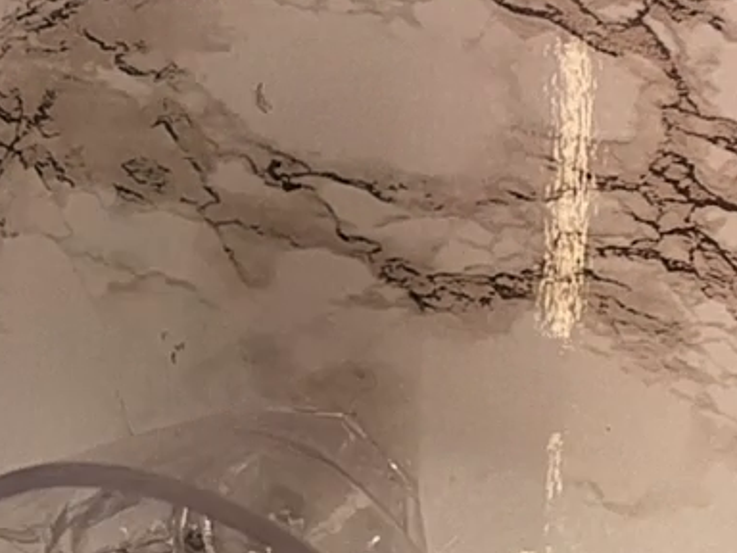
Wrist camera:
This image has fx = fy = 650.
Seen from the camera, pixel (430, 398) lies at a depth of 150 millimetres.
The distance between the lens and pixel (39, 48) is 163 millimetres.
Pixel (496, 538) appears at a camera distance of 148 millimetres.
